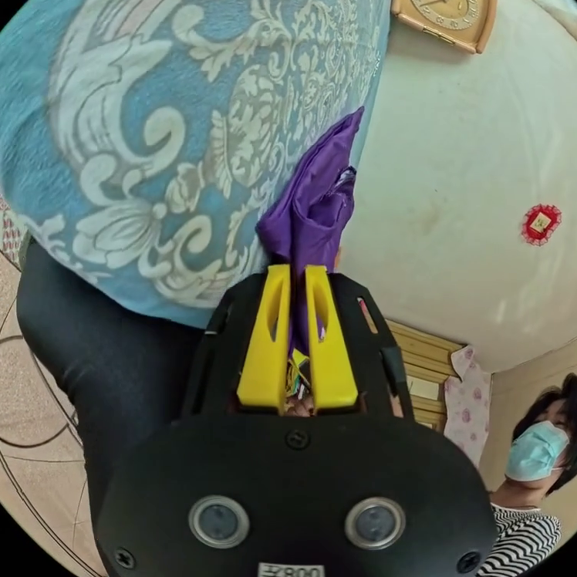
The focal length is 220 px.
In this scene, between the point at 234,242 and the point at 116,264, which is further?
the point at 234,242

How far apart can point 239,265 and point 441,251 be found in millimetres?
1853

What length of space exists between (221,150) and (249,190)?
0.06 m

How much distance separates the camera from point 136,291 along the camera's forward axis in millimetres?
125

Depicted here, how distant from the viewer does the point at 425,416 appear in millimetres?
1989

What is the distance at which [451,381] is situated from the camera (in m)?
2.11

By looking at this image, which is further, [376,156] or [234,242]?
[376,156]

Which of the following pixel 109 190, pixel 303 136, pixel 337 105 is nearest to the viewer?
pixel 109 190

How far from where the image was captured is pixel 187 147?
0.294 ft

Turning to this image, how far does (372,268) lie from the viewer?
2.01 m

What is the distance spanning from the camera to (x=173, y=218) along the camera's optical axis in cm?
10.7

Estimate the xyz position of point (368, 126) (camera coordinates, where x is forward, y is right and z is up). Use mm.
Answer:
(973, 453, 925)

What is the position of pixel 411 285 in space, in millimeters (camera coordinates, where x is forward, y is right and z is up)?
(1967, 1233, 23)

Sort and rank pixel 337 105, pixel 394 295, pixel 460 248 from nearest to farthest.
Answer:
pixel 337 105
pixel 460 248
pixel 394 295

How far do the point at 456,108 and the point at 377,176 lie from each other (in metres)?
0.68

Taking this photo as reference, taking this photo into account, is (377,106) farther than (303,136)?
Yes

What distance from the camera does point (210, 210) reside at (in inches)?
5.22

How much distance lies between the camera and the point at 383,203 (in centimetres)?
139.5

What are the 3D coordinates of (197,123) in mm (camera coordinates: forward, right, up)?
(86, -48, 84)

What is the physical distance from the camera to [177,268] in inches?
5.16

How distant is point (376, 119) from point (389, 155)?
240 mm

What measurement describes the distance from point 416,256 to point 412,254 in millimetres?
46

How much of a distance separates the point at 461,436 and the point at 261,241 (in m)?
3.15
